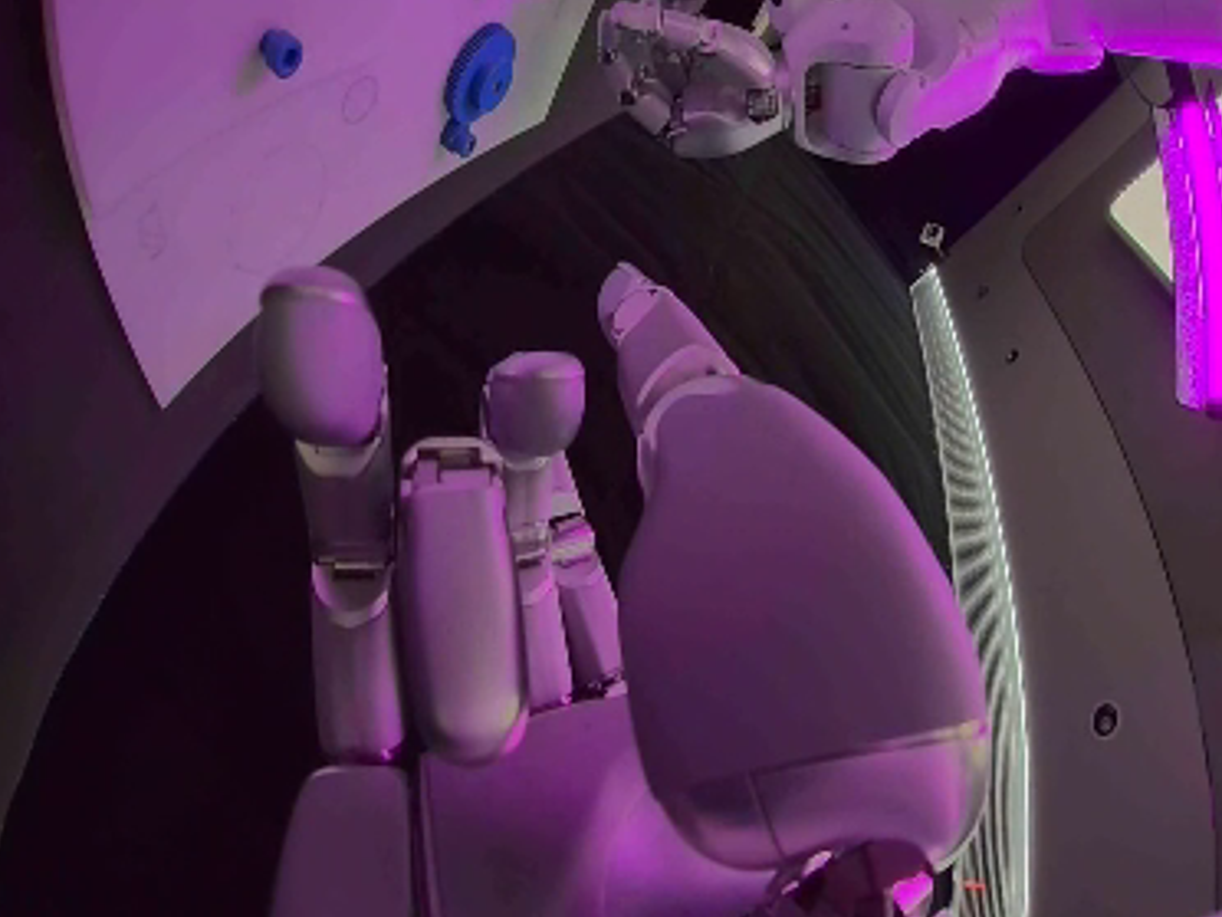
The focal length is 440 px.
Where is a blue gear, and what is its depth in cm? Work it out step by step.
Location: (484, 73)
Endpoints: (447, 145), (504, 30)
Apparent size = √((504 − 447)² + (145 − 30)²) = 128 px
Real size ≈ 7.4 cm
Distance = focal length × real size ÷ apparent size = 440 × 7.4 ÷ 128 = 25.4 cm
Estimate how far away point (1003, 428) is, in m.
1.404
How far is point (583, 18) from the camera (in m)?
0.323
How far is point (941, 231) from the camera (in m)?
2.175
